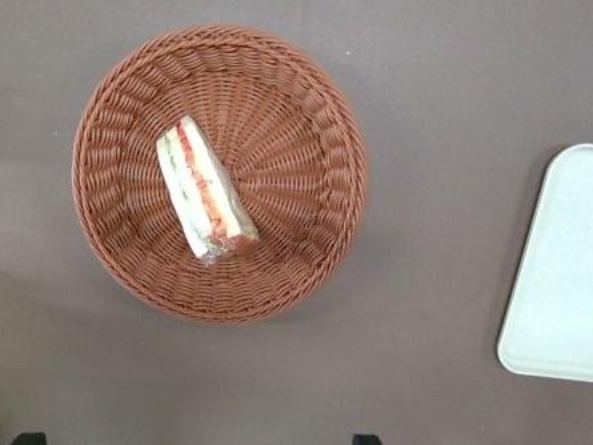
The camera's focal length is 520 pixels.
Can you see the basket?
yes

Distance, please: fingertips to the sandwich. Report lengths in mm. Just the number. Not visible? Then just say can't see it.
329

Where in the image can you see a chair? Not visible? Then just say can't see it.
can't see it

